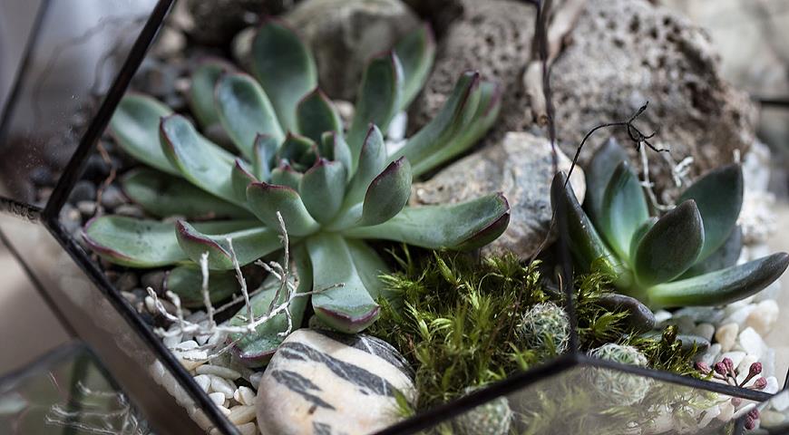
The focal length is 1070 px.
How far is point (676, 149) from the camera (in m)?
0.354
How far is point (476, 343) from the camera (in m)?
0.271
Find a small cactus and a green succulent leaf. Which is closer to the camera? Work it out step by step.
Small cactus: pixel (617, 379), depth ≈ 26.0 cm
Green succulent leaf: pixel (144, 239), depth ≈ 32.3 cm
Comparison: 26.0 < 32.3
Closer to the camera: small cactus
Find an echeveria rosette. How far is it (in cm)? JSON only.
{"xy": [295, 177], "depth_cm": 31.3}
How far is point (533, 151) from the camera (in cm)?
32.7
